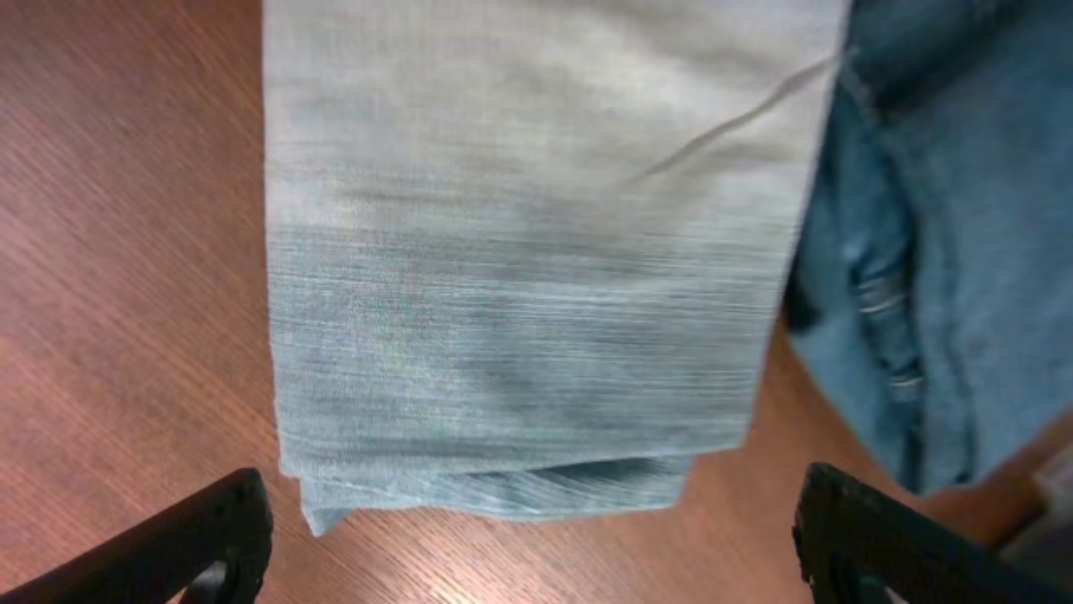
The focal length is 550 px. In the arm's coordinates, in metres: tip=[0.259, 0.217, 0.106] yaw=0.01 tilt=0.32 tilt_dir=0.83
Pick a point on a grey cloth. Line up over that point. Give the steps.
Grey cloth: at (523, 282)
Spot straight below the gripper: (482, 363)
Error right in the image ≈ 0.012 m
Error up in the image ≈ 0.024 m
Image right, in the arm's axes = (cos(yaw), sin(yaw)) = (cos(0.01), sin(0.01)) = (1.000, 0.010)
Image up, in the arm's axes = (-sin(yaw), cos(yaw)) = (-0.010, 1.000)
Move = error right × image right + error up × image up = 0.012 × (1.000, 0.010) + 0.024 × (-0.010, 1.000) = (0.012, 0.024) m
Goal = tip + move = (0.259, 0.217) + (0.012, 0.024) = (0.271, 0.241) m
Length of the move = √(0.012² + 0.024²) = 0.027 m
Lined up before moving (within 0.02 m)? 0.027 ≥ 0.02, so no
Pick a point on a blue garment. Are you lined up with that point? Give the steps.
Blue garment: at (929, 294)
Spot straight below the gripper: (482, 363)
Error right in the image ≈ 0.165 m
Error up in the image ≈ 0.013 m
Image right, in the arm's axes = (cos(yaw), sin(yaw)) = (cos(0.01), sin(0.01)) = (1.000, 0.010)
Image up, in the arm's axes = (-sin(yaw), cos(yaw)) = (-0.010, 1.000)
Move = error right × image right + error up × image up = 0.165 × (1.000, 0.010) + 0.013 × (-0.010, 1.000) = (0.165, 0.015) m
Goal = tip + move = (0.259, 0.217) + (0.165, 0.015) = (0.424, 0.232) m
Length of the move = √(0.165² + 0.015²) = 0.166 m
Lined up (within 0.02 m)? 0.166 ≥ 0.02, so no
